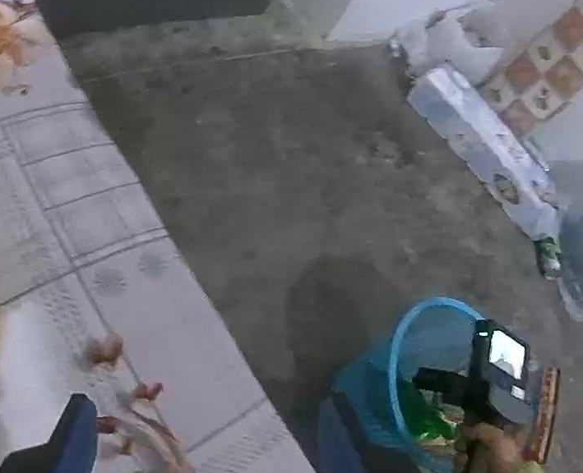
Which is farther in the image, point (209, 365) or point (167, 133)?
point (167, 133)

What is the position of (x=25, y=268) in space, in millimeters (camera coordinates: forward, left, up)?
(211, 122, -13)

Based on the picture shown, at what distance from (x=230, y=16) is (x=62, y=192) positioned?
967 millimetres

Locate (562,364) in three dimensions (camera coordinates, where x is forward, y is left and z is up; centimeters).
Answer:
(111.8, -69.7, -29.5)

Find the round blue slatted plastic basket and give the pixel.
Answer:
(397, 368)

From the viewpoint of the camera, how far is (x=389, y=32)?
4.273 ft

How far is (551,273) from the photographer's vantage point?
47.80 inches

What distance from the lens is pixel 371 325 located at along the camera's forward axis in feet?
2.82

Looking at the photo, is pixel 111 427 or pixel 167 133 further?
pixel 167 133

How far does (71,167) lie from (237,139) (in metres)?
0.68

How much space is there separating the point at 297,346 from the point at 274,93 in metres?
0.53

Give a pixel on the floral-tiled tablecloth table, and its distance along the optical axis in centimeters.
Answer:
[5,194], 22.2 centimeters

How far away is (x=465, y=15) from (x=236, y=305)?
111.5 centimetres

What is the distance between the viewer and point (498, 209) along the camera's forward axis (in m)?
1.23

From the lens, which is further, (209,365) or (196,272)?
(196,272)

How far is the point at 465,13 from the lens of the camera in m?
1.32

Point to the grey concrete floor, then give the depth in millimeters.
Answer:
[284, 161], 936 millimeters

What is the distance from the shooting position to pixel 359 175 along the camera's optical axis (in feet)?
3.34

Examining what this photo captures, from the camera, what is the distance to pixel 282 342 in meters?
0.76

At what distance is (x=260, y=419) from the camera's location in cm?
23.3
